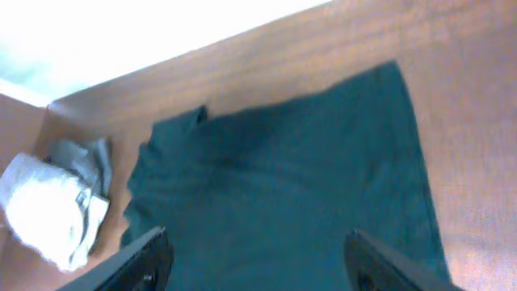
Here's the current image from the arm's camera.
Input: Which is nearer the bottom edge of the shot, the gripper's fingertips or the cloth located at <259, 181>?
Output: the gripper's fingertips
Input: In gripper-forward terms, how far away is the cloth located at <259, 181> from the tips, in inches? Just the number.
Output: 11.9
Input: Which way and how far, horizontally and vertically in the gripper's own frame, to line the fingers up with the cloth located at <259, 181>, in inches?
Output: right by 0.1 / down by 6.6
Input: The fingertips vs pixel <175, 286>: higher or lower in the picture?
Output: higher
